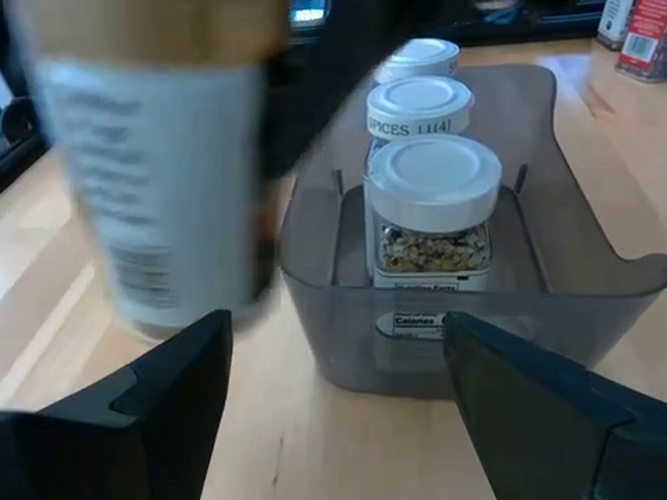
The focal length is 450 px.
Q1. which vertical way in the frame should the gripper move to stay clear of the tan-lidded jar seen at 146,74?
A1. down

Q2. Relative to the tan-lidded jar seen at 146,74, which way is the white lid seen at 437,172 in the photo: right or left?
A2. right

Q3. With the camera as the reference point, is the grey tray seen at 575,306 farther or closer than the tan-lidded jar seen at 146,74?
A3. farther

